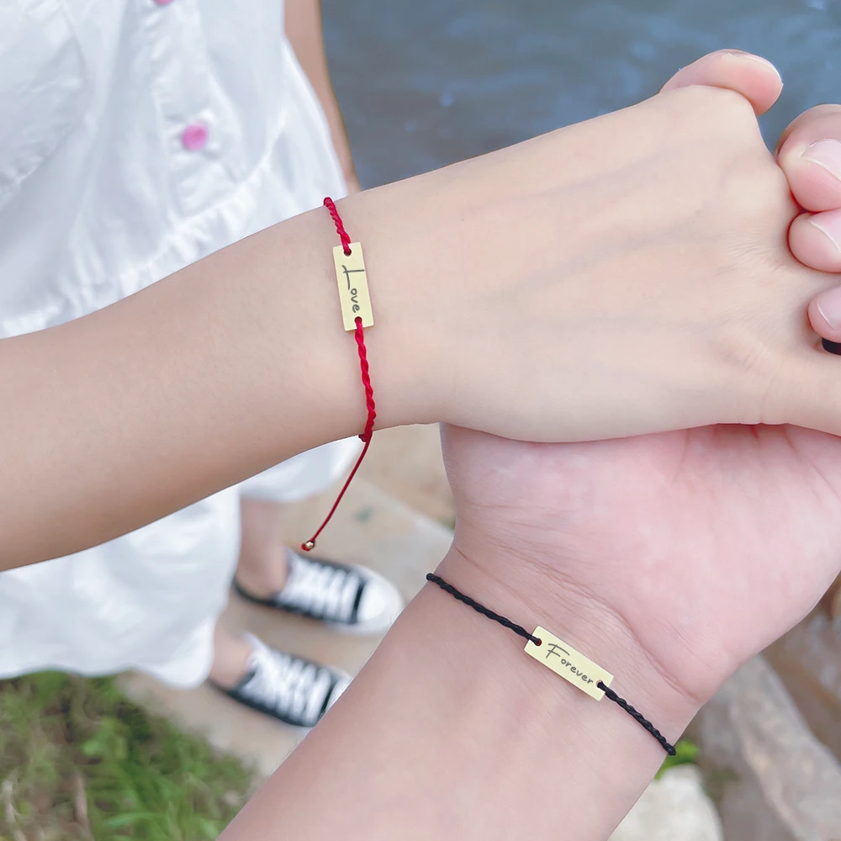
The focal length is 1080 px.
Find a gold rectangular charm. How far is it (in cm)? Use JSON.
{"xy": [568, 663], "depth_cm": 23.0}
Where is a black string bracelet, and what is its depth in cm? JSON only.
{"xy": [539, 642], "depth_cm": 23.2}
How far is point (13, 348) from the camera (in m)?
0.217
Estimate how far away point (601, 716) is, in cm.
23.0
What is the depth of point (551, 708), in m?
0.230
